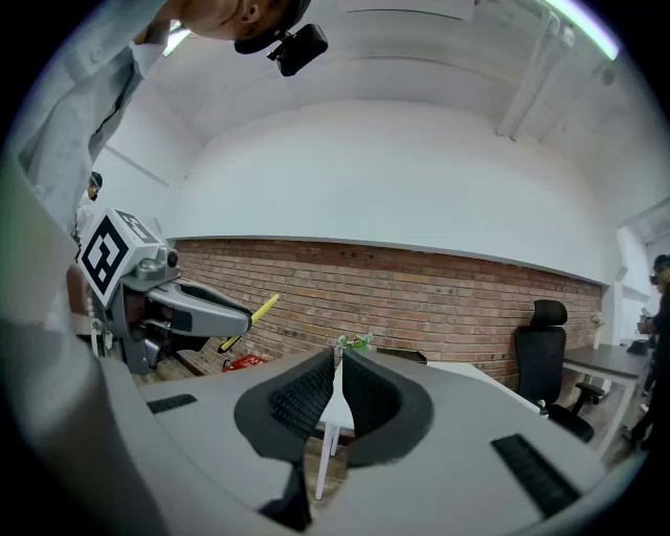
Check whether the distance from the camera to the box seen at (403, 354) exceeds 1.7 m. (Y/N) N
Report the depth value at the spot at (360, 177). 0.98 m
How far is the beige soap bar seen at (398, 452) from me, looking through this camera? I can't tell, because I don't see any beige soap bar.
The spot at (348, 148) — depth? 1.00 m
